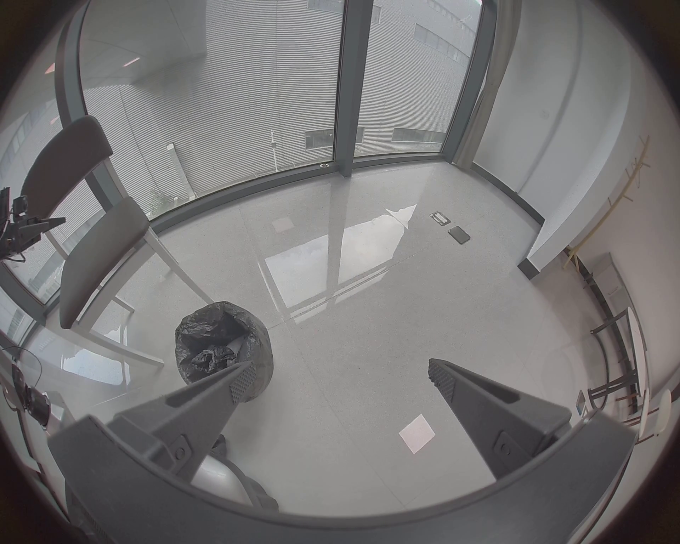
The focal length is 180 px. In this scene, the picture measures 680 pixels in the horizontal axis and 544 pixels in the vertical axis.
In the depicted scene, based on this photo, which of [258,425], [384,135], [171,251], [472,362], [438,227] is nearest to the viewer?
[258,425]

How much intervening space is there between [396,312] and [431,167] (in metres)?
1.665

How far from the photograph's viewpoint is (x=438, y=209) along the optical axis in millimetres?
1147

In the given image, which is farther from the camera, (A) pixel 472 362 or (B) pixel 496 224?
(B) pixel 496 224

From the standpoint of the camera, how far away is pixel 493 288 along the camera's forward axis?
81.1 cm

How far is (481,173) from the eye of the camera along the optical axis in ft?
5.550

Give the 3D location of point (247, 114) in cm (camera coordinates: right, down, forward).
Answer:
(-52.1, -89.0, 75.6)

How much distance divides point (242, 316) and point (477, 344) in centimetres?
89.0

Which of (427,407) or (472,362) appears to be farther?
(472,362)

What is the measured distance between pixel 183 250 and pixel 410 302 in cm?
116.8

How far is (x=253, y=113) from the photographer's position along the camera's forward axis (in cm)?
77.2

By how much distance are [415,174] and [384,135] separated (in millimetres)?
433

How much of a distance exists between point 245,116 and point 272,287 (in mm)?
971

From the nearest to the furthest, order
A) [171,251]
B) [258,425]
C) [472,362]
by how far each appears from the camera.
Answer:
[258,425], [472,362], [171,251]

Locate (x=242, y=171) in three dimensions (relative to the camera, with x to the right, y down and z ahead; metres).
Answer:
(-0.631, -0.654, 1.004)

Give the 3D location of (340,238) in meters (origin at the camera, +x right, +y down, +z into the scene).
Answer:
(0.002, -0.173, 0.911)

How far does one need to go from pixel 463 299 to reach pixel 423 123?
1.693 m

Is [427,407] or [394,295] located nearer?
[427,407]

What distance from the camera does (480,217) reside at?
1170 mm

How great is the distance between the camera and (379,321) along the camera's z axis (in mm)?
687

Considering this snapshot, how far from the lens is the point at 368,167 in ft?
4.603

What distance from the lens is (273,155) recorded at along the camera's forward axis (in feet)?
3.414

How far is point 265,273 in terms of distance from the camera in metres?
0.769
